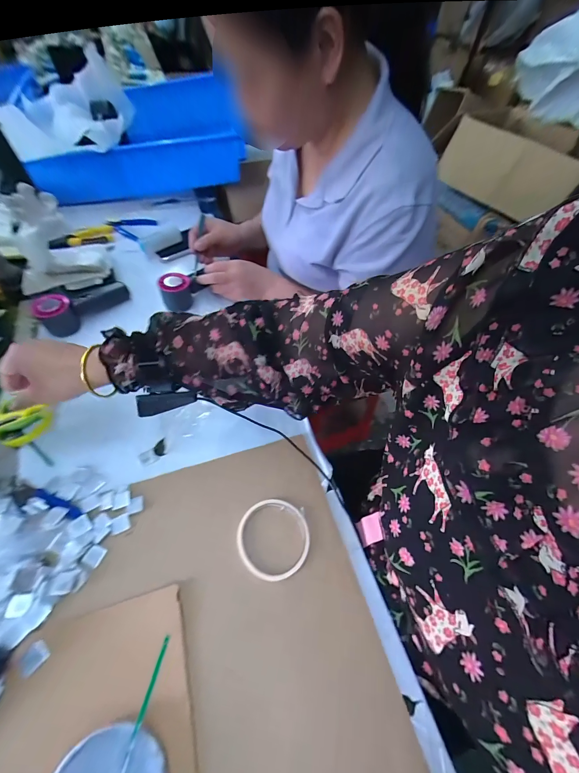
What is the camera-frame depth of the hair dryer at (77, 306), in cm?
55.8
